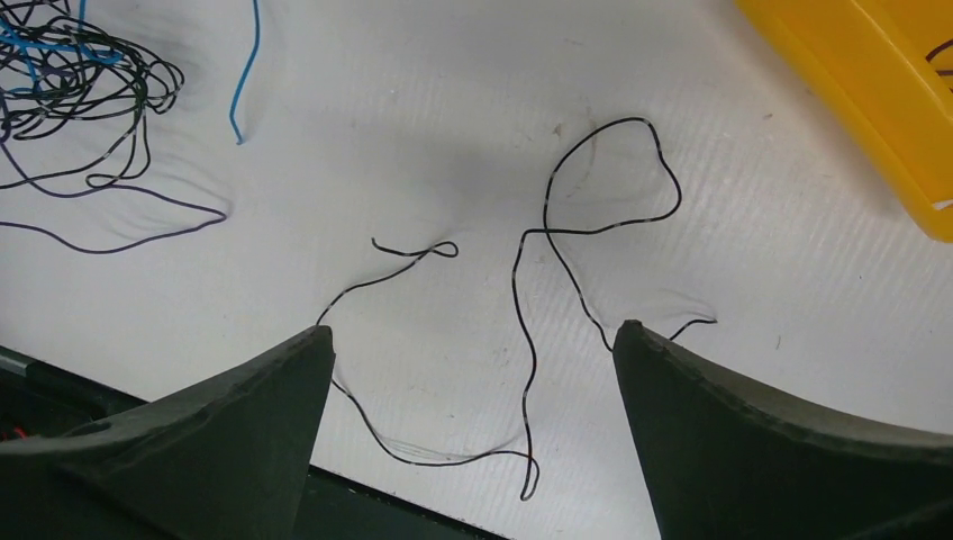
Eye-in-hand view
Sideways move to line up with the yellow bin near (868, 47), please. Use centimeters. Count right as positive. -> 12.8
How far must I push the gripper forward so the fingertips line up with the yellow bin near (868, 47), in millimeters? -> 69
